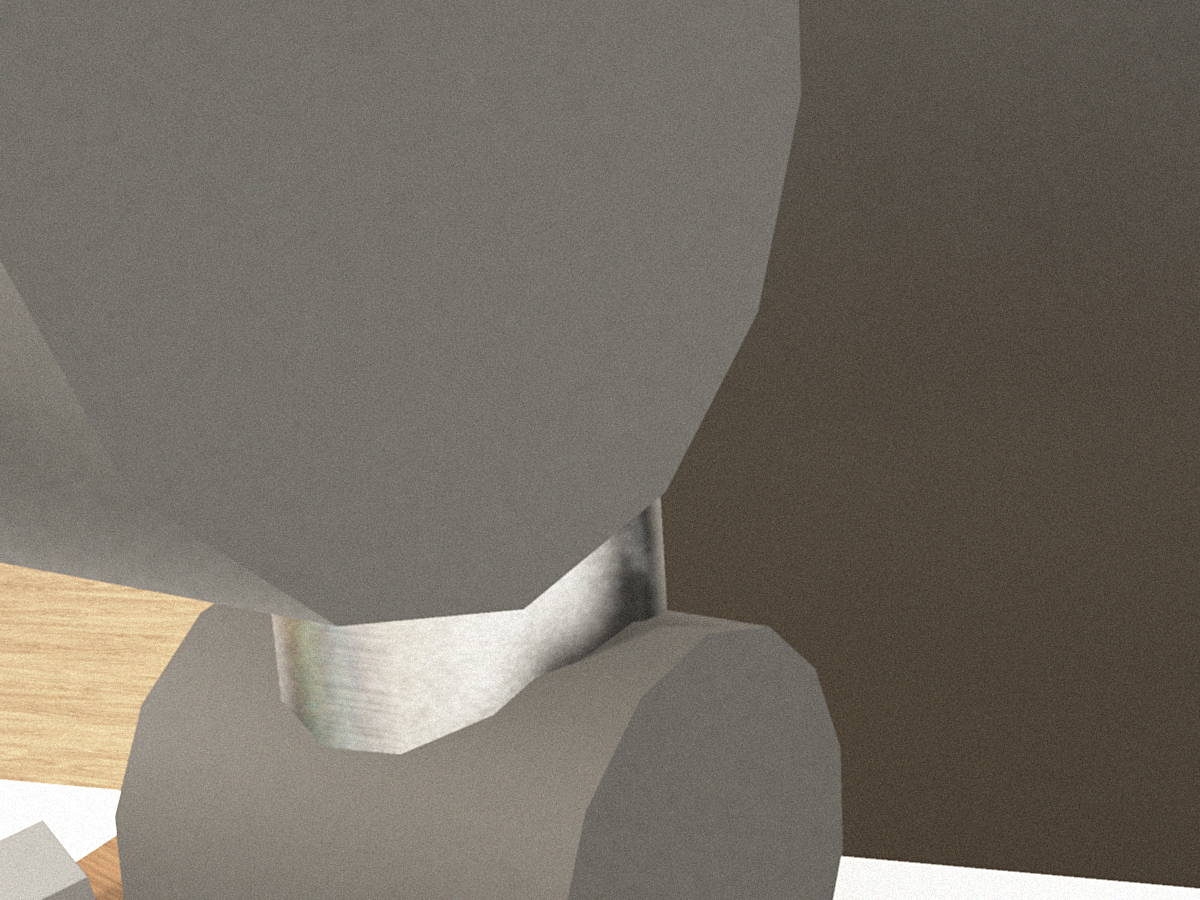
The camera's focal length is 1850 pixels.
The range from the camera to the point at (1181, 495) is 33.5 inches.
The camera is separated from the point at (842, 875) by 22.6 inches.
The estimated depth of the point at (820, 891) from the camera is 16.3 inches.
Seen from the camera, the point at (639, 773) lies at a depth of 13.7 inches.
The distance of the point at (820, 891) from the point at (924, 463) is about 19.7 inches.
